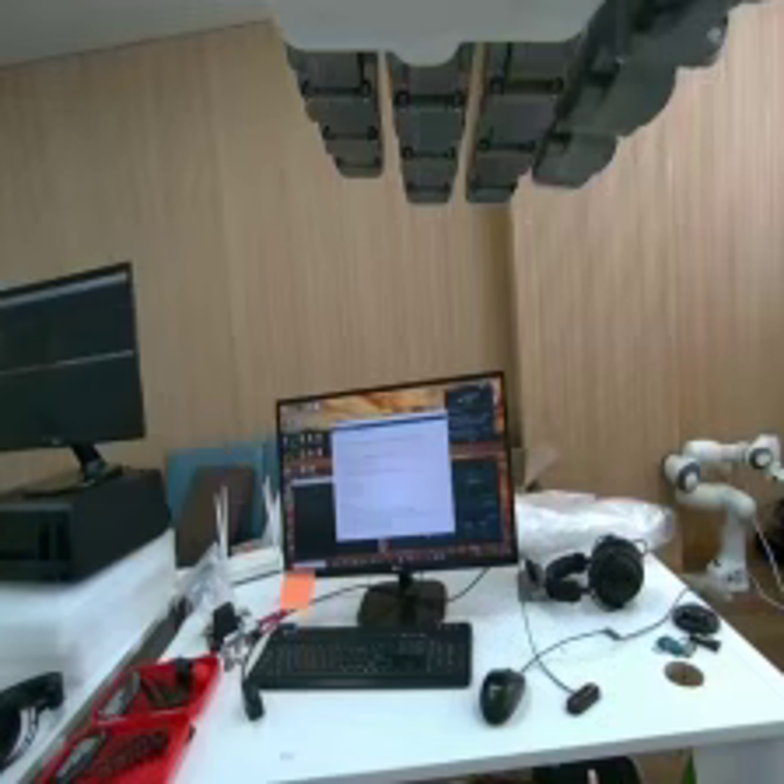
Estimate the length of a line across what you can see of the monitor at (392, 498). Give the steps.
True span ≈ 51.8 cm
Edges: (284, 507), (511, 490)
Apparent span = sqrt((511 - 284)^2 + (507 - 490)^2) = 228 px
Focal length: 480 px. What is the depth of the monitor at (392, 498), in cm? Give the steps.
Depth = focal length * true span / apparent span = 480 * 51.8 / 228 = 109.1 cm
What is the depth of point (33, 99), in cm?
270.2
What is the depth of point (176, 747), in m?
0.778
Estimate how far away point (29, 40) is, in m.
2.488
